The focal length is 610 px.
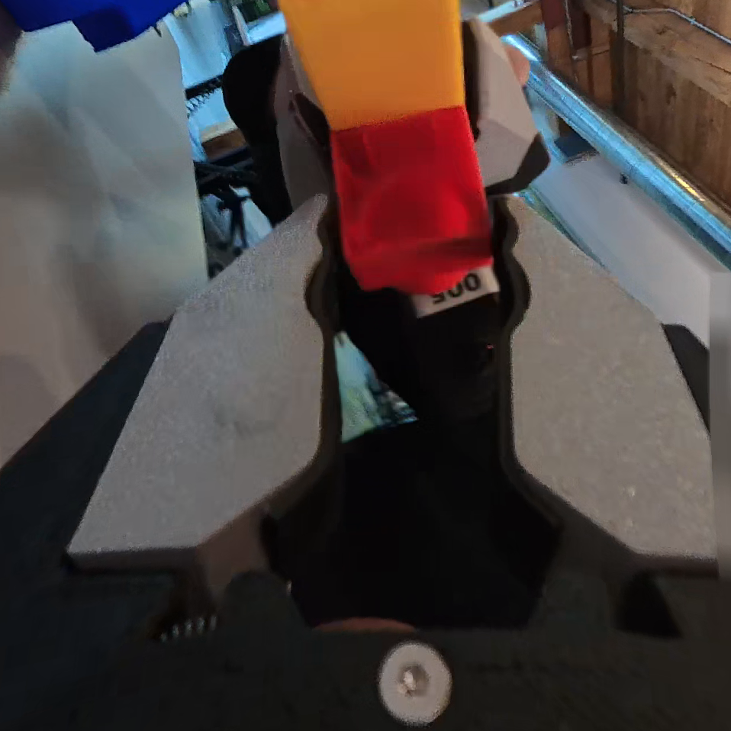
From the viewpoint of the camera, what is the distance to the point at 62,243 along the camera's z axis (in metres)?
0.27

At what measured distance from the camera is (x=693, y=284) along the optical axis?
150.49 inches

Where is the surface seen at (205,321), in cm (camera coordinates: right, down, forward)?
(-2.4, -0.8, 9.6)

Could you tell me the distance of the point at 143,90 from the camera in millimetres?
488

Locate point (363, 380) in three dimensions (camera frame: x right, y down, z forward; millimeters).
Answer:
(17, 34, 3646)

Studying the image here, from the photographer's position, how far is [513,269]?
0.10m

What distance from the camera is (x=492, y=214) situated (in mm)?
124

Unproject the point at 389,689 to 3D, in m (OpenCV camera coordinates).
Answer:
(0.003, 0.026, 0.057)

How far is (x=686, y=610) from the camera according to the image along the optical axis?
0.201 ft

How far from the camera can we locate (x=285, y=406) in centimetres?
8.3

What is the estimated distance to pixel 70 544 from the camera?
71 millimetres

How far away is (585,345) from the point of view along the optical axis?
0.287 feet
